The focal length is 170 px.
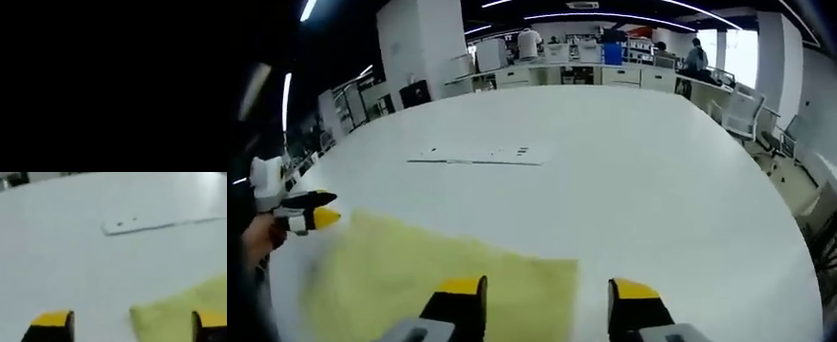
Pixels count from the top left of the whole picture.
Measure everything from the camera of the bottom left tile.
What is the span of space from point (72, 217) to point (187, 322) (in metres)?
0.307

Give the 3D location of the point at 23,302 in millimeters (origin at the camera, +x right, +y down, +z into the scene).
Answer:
(-114, 58, 183)

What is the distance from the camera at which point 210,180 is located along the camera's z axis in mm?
586

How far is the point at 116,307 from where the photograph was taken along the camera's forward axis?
0.174 meters

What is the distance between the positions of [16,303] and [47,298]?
4.6 cm

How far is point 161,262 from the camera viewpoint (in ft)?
0.734

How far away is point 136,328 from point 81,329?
0.179 feet

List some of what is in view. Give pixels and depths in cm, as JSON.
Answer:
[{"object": "white table", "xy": [31, 254], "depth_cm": 26.0}, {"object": "thin pale strip", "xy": [161, 223], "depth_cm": 30.4}]

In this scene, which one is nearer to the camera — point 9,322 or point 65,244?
point 9,322

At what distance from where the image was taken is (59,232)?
0.306 meters

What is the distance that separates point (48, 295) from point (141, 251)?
0.144 metres

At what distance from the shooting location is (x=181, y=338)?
13.4 cm

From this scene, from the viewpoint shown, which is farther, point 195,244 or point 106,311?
point 195,244

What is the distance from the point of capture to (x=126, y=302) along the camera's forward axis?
0.586 ft

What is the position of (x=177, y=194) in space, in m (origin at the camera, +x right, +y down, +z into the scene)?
(0.185, -0.181, 0.436)

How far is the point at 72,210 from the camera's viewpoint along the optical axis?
1.263ft

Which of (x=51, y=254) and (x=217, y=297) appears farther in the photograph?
(x=51, y=254)

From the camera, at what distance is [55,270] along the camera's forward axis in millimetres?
226
